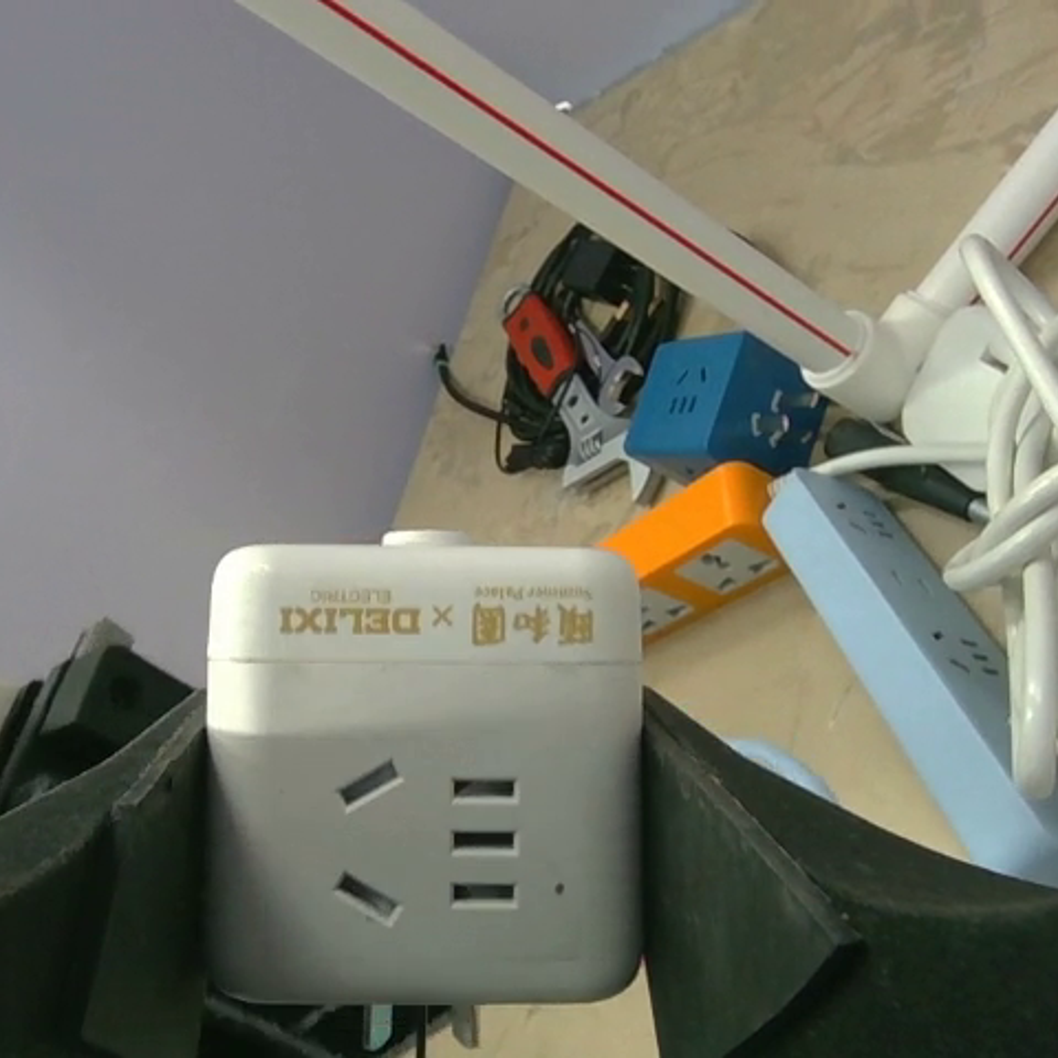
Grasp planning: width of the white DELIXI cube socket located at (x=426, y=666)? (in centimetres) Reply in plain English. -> The true width of the white DELIXI cube socket located at (x=426, y=666) is 5.1 centimetres.
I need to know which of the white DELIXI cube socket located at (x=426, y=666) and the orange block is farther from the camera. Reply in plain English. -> In this photo, of the white DELIXI cube socket located at (x=426, y=666) and the orange block, the more distant one is the orange block.
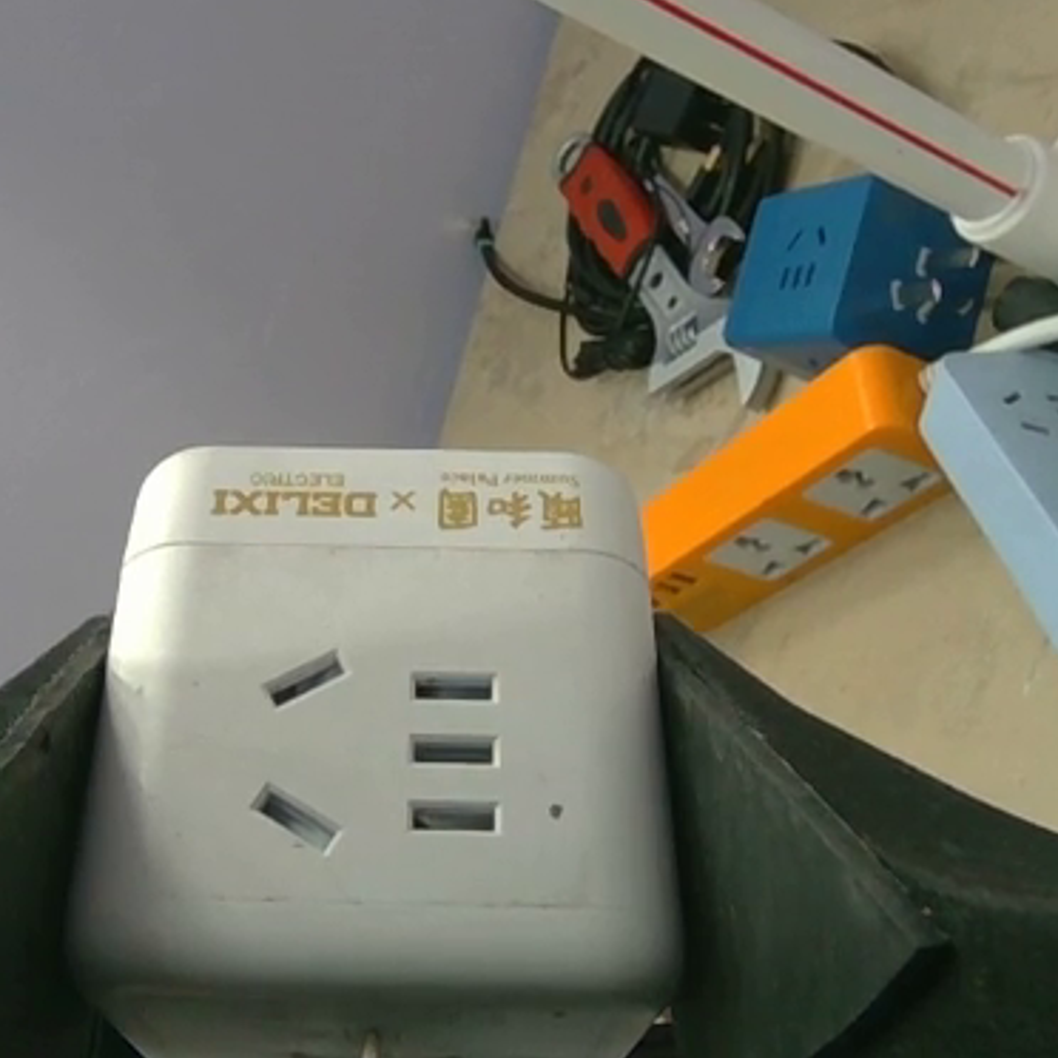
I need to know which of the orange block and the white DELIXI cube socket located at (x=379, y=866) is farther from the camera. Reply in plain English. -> In this photo, of the orange block and the white DELIXI cube socket located at (x=379, y=866), the more distant one is the orange block.
